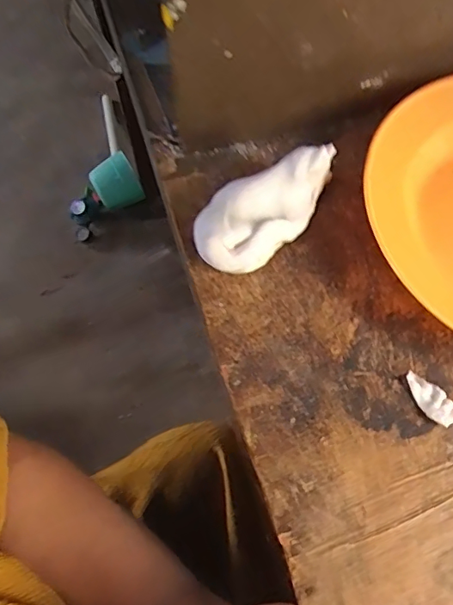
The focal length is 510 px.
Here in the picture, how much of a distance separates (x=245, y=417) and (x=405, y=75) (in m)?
0.268

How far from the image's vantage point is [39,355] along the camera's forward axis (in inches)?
43.56

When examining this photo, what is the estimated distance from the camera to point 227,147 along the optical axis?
37.3 cm

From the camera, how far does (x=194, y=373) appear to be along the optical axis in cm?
105.4

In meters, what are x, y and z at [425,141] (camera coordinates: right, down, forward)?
(0.136, -0.109, 0.343)

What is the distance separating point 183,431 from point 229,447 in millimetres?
57

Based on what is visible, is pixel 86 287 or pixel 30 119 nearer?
pixel 86 287

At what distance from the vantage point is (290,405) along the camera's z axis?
0.291m

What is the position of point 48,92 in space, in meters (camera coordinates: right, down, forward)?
(-0.476, -0.563, 1.394)

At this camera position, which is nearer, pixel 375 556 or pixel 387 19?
pixel 375 556

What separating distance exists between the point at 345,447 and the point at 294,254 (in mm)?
126

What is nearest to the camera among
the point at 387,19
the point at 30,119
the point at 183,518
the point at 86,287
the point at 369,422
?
the point at 369,422

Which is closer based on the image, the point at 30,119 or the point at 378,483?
the point at 378,483

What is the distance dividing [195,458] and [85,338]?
0.612 metres

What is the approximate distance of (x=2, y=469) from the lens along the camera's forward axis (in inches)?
12.24

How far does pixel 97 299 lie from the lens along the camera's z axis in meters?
1.143

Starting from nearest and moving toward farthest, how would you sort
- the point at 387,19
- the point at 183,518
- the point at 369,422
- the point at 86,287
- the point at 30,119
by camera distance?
1. the point at 369,422
2. the point at 387,19
3. the point at 183,518
4. the point at 86,287
5. the point at 30,119

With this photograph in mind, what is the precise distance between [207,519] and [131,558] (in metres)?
0.241

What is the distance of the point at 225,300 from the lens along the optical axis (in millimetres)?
321

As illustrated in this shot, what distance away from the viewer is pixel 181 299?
1.116m

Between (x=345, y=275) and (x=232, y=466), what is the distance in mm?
336

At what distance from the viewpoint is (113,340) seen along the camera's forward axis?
109.7 cm

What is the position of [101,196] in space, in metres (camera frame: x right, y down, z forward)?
(-0.295, -0.249, 1.221)
